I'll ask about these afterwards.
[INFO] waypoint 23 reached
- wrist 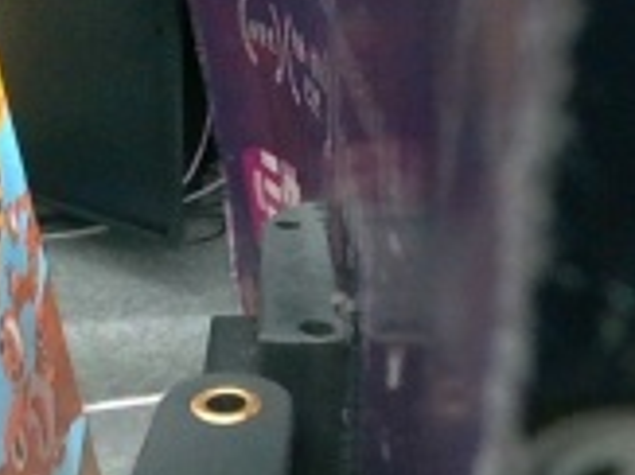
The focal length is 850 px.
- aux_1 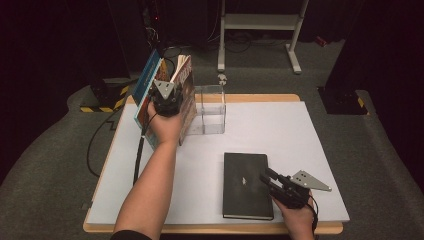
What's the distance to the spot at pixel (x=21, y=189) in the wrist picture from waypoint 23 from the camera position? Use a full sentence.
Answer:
Seen from the camera, the spot at pixel (x=21, y=189) in the wrist picture from waypoint 23 lies at a depth of 19 cm.
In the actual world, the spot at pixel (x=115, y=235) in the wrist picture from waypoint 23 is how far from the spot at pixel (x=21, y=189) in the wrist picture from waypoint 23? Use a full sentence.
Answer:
The vector from the spot at pixel (x=115, y=235) in the wrist picture from waypoint 23 to the spot at pixel (x=21, y=189) in the wrist picture from waypoint 23 has a length of 175 cm.
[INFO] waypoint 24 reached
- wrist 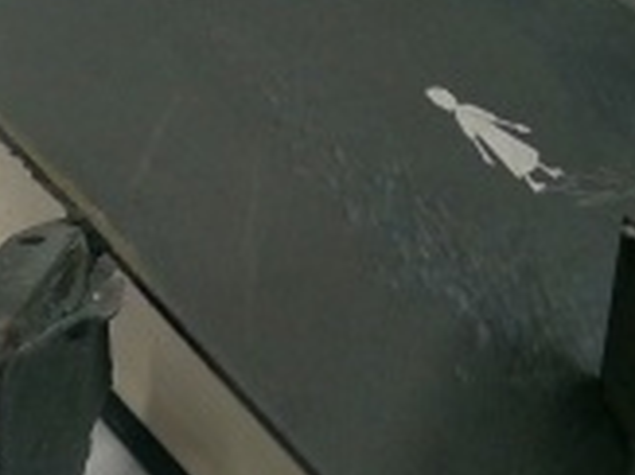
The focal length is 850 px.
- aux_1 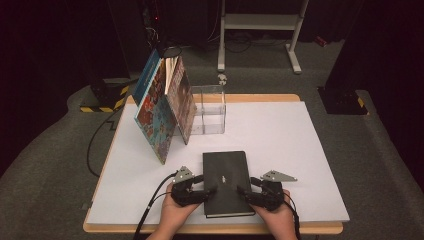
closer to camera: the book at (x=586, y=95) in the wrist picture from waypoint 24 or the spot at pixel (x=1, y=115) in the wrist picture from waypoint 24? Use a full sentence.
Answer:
When the book at (x=586, y=95) in the wrist picture from waypoint 24 and the spot at pixel (x=1, y=115) in the wrist picture from waypoint 24 are compared by distance to the camera, the closer is the spot at pixel (x=1, y=115) in the wrist picture from waypoint 24.
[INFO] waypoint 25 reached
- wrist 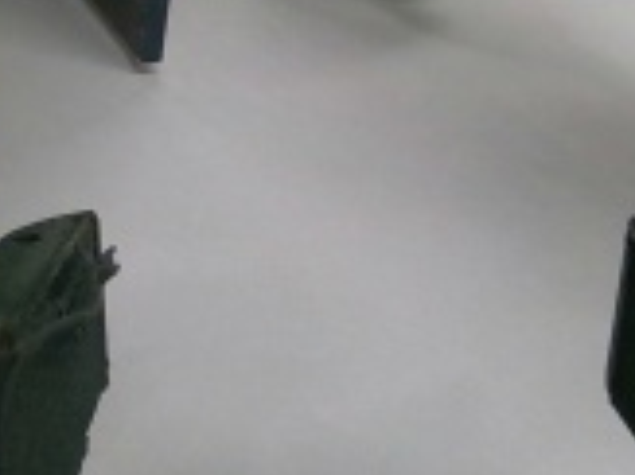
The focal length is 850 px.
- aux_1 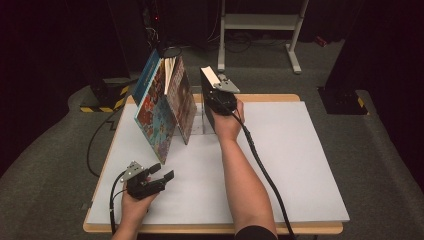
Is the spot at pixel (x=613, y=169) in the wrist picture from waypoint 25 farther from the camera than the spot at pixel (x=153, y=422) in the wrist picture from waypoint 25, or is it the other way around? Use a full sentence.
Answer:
Between the spot at pixel (x=613, y=169) in the wrist picture from waypoint 25 and the spot at pixel (x=153, y=422) in the wrist picture from waypoint 25, the more distant from the lens is the spot at pixel (x=613, y=169) in the wrist picture from waypoint 25.
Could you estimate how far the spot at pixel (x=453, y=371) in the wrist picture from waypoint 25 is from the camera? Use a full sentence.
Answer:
Measured from the camera, the spot at pixel (x=453, y=371) in the wrist picture from waypoint 25 is 19 cm away.
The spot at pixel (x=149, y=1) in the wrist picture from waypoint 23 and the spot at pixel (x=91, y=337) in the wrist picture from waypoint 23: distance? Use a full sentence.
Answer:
Going straight from the spot at pixel (x=149, y=1) in the wrist picture from waypoint 23 to the spot at pixel (x=91, y=337) in the wrist picture from waypoint 23 covers 62 cm.
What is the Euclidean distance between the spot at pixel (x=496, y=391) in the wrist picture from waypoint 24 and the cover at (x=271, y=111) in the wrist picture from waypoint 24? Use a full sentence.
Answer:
Between the spot at pixel (x=496, y=391) in the wrist picture from waypoint 24 and the cover at (x=271, y=111) in the wrist picture from waypoint 24, the distance is 5 cm.
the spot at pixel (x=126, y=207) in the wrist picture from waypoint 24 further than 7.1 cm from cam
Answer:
yes
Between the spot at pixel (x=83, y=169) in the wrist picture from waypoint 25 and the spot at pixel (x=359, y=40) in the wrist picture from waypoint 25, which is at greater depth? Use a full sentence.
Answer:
Between the spot at pixel (x=83, y=169) in the wrist picture from waypoint 25 and the spot at pixel (x=359, y=40) in the wrist picture from waypoint 25, the more distant from the lens is the spot at pixel (x=359, y=40) in the wrist picture from waypoint 25.
